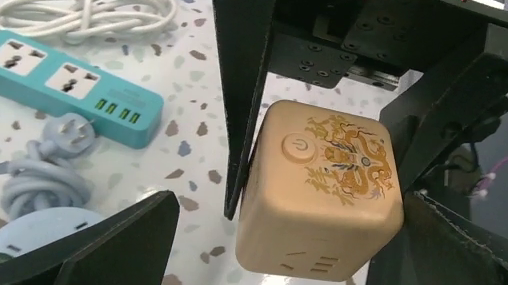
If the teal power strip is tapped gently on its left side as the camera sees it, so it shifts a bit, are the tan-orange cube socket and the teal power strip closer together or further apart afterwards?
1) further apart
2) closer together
2)

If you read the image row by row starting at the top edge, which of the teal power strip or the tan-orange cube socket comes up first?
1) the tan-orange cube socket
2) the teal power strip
2)

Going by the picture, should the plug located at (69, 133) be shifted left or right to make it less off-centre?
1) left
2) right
2)

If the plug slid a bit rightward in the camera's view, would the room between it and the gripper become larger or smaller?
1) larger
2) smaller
2)

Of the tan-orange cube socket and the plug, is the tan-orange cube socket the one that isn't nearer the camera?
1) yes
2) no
2)

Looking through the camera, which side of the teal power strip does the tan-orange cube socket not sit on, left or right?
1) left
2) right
1)

